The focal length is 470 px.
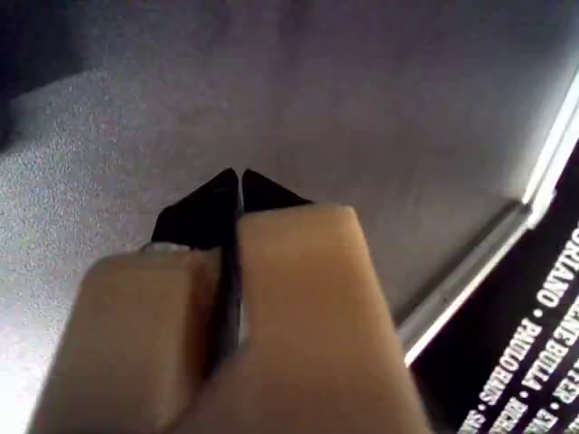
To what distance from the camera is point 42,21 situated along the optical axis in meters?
0.153

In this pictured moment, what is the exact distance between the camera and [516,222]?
0.512 m

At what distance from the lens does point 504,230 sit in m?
0.506

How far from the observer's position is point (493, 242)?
1.640 feet

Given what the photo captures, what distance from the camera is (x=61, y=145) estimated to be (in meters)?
0.178
